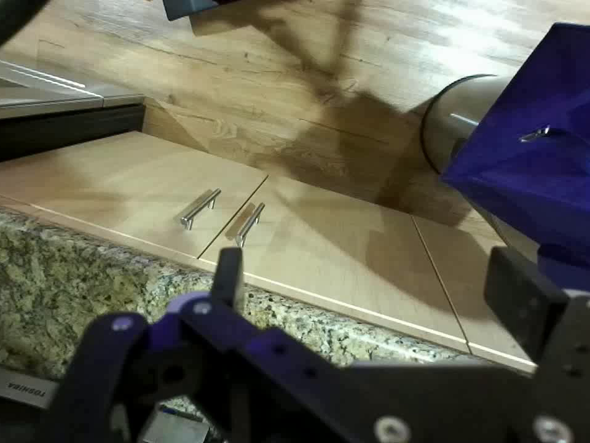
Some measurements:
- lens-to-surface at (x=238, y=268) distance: 0.14 m
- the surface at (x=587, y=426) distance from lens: 0.07 m
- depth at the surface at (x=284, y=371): 0.09 m
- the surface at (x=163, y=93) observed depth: 1.22 m
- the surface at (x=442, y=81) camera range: 1.16 m
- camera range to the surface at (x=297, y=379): 0.08 m
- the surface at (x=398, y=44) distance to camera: 1.14 m
